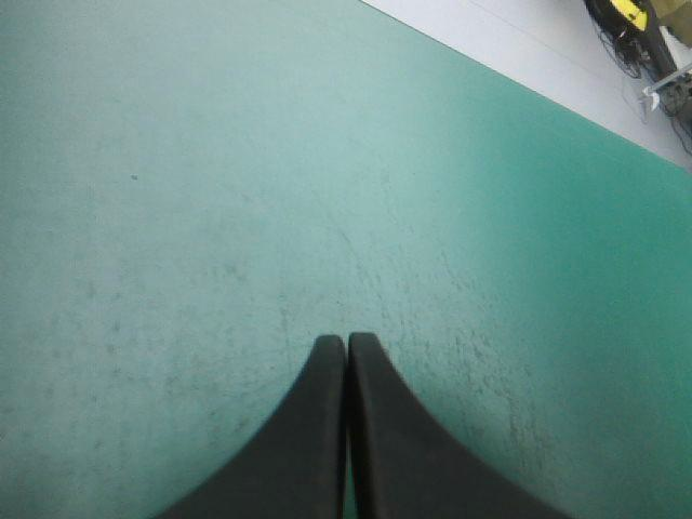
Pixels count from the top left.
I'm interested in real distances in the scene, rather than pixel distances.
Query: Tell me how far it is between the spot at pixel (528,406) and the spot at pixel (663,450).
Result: 194mm
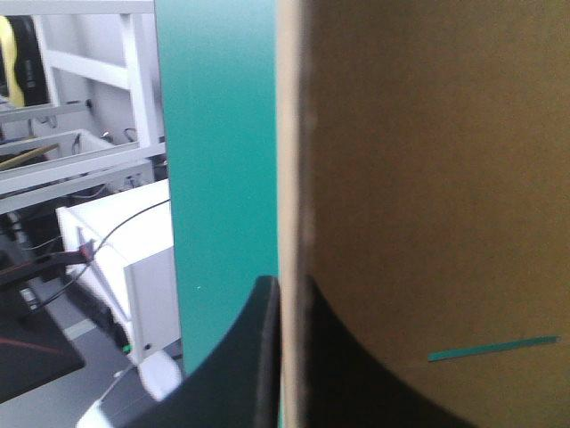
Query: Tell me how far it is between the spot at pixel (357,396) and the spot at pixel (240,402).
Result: 17mm
